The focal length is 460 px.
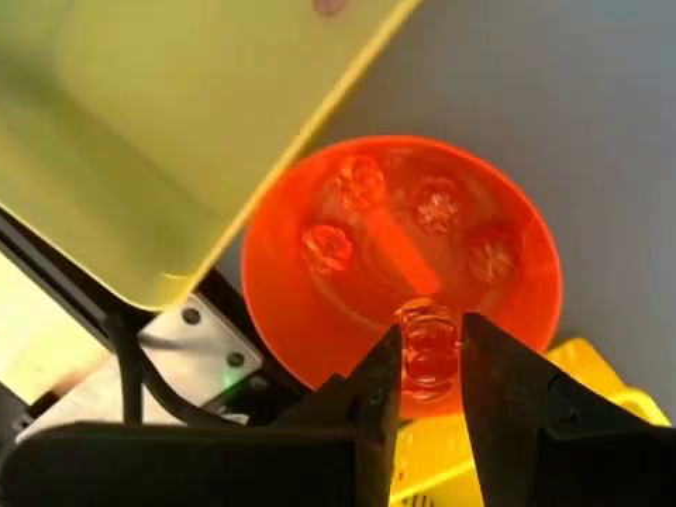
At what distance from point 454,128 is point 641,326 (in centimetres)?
12.4

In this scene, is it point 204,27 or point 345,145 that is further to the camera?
point 204,27

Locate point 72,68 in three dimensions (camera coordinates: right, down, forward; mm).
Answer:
(-113, -79, 202)

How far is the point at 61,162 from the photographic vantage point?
0.615 feet

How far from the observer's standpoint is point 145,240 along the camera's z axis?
7.29 inches

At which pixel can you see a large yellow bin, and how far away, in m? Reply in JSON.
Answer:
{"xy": [128, 127], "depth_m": 0.206}

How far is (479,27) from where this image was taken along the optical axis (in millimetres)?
165

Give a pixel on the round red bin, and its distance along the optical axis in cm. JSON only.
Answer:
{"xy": [340, 303], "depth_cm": 22.1}

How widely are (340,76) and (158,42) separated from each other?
76 millimetres

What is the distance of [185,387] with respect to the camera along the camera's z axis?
238 mm

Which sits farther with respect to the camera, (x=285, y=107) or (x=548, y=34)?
(x=285, y=107)

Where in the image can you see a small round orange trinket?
(427, 338)

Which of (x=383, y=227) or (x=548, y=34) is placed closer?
(x=548, y=34)

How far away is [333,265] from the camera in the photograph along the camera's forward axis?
0.21m

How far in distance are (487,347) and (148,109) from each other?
0.18m

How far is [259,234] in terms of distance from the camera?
6.93 inches

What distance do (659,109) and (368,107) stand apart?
0.11 meters

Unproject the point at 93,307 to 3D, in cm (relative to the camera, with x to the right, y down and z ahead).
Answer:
(-11.9, 2.7, 23.1)

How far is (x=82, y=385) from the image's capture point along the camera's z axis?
26.3 cm

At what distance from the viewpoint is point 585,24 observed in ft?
0.51
